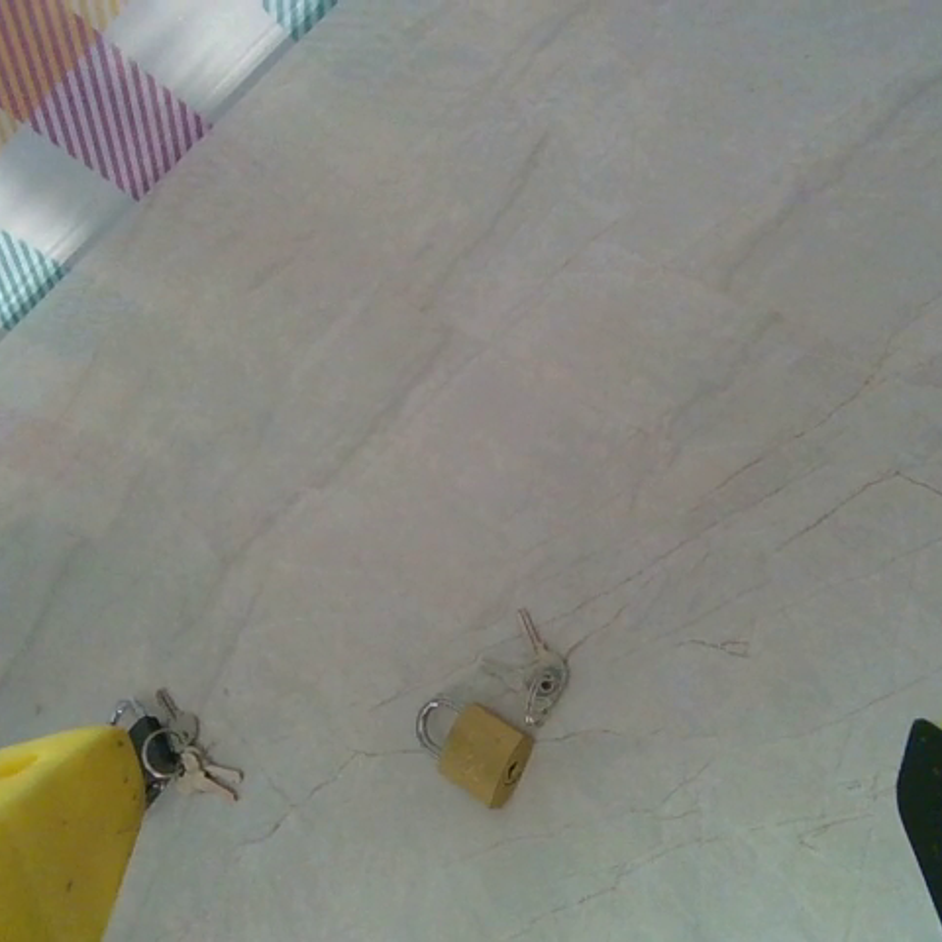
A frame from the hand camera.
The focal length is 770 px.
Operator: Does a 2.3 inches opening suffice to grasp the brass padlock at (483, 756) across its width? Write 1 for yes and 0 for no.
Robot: 1
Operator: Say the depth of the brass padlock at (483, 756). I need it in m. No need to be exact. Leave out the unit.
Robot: 0.24
